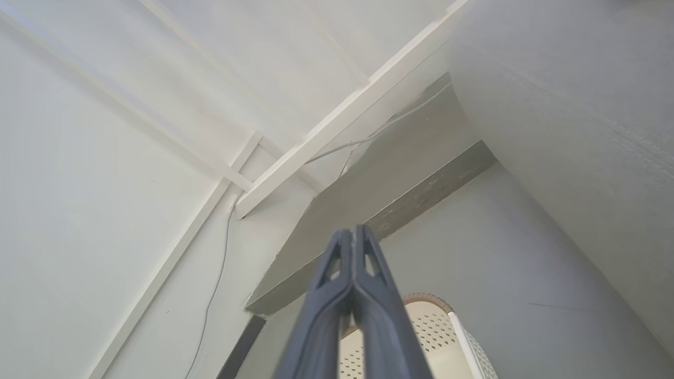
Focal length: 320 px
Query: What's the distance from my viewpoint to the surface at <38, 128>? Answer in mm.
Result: 667 mm
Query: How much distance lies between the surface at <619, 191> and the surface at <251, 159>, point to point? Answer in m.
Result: 0.855 m
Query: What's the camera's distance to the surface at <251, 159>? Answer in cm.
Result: 93.6 cm
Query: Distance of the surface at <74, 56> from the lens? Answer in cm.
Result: 69.9 cm
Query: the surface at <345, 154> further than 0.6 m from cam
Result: Yep
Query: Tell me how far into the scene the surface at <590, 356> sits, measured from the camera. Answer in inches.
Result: 15.3 in
